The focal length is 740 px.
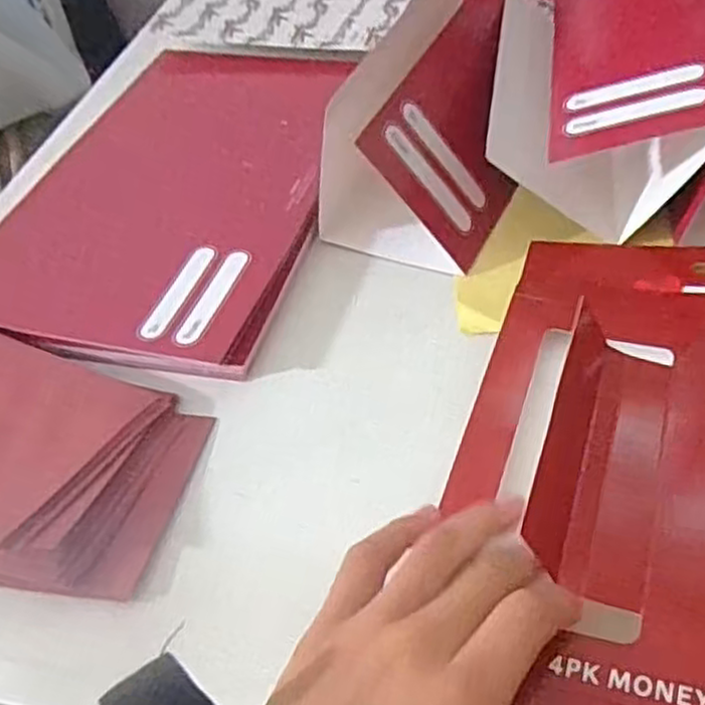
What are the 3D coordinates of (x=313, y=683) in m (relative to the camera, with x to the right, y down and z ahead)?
(-0.011, 0.095, 0.205)

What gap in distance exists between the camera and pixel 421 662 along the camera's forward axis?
0.634 feet

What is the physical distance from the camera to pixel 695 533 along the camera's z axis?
0.246 metres

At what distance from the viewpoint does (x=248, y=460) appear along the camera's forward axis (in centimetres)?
33.3

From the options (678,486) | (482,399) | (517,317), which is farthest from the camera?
(517,317)

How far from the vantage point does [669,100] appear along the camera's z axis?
34.4 cm

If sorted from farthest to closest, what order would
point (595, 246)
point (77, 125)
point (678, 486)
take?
point (77, 125), point (595, 246), point (678, 486)

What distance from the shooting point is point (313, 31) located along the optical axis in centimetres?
52.5

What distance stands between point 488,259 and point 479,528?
190mm

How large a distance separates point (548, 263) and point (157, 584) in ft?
0.788

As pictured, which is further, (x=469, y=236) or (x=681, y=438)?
(x=469, y=236)

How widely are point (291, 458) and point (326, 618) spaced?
0.381ft

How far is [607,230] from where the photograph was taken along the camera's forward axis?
38.5 centimetres

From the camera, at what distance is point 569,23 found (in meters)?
0.523

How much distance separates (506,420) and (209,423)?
0.139m

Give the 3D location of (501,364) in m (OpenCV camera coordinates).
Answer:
(0.067, 0.006, 0.323)

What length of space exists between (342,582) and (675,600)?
0.110 m

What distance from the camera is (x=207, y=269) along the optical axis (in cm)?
39.6

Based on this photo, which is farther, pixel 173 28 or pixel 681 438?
pixel 173 28

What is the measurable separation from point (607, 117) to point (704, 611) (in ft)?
0.774

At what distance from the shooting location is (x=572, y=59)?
0.535 meters

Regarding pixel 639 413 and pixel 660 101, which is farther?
pixel 660 101

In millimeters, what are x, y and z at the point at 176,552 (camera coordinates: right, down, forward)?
(-72, 83, 306)
